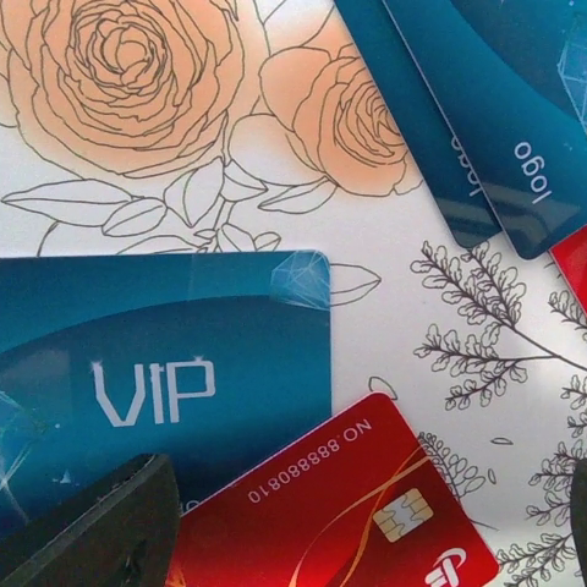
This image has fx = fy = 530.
Prompt: Hit the blue VIP card seen at <577, 110> from its right side, as seen in the image: would it move toward the picture's middle? Answer in JSON.
Response: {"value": "yes"}

Prompt: Which direction, left or right, would a camera pan that heads away from the blue VIP card seen at <577, 110>? Answer in JSON.
Response: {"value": "left"}

